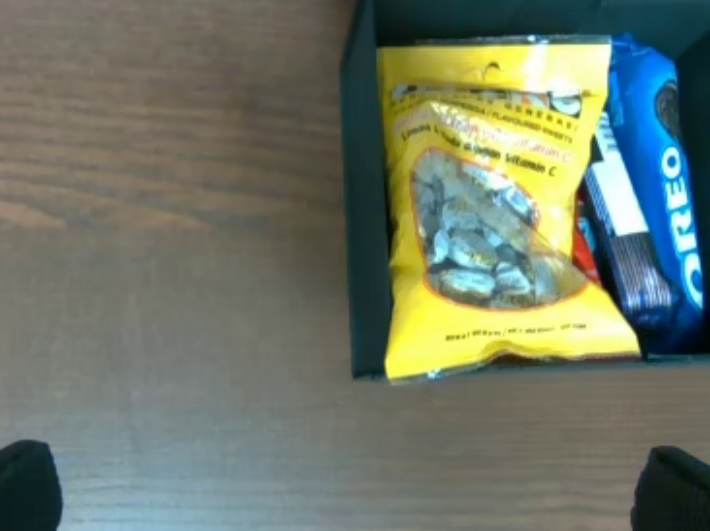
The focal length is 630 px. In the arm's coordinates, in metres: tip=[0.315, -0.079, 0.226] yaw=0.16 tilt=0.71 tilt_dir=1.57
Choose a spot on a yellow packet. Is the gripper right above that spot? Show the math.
Yellow packet: pixel (489, 107)
Going straight down, the gripper lands at: (275, 429)
Offset right in the picture ~ 0.088 m
Offset up in the picture ~ 0.144 m
Picture right, in the arm's axes = (cos(yaw), sin(yaw)) = (cos(0.16), sin(0.16)) = (0.987, 0.159)
Picture up, in the arm's axes = (-sin(yaw), cos(yaw)) = (-0.159, 0.987)
Move = offset right * picture right + offset up * picture up = 0.088 * (0.987, 0.159) + 0.144 * (-0.159, 0.987) = (0.064, 0.156) m
Goal = tip + move = (0.315, -0.079) + (0.064, 0.156) = (0.379, 0.077) m
Distance to move = sqrt(0.064**2 + 0.156**2) = 0.169 m
Lined up (within 0.02 m)? 0.169 >= 0.02, so no
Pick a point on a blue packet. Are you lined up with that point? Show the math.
Blue packet: pixel (645, 126)
Going straight down, the gripper lands at: (275, 429)
Offset right in the picture ~ 0.189 m
Offset up in the picture ~ 0.158 m
Picture right, in the arm's axes = (cos(yaw), sin(yaw)) = (cos(0.16), sin(0.16)) = (0.987, 0.159)
Picture up, in the arm's axes = (-sin(yaw), cos(yaw)) = (-0.159, 0.987)
Move = offset right * picture right + offset up * picture up = 0.189 * (0.987, 0.159) + 0.158 * (-0.159, 0.987) = (0.161, 0.186) m
Goal = tip + move = (0.315, -0.079) + (0.161, 0.186) = (0.476, 0.107) m
Distance to move = sqrt(0.161**2 + 0.186**2) = 0.246 m
Lined up (within 0.02 m)? 0.246 >= 0.02, so no
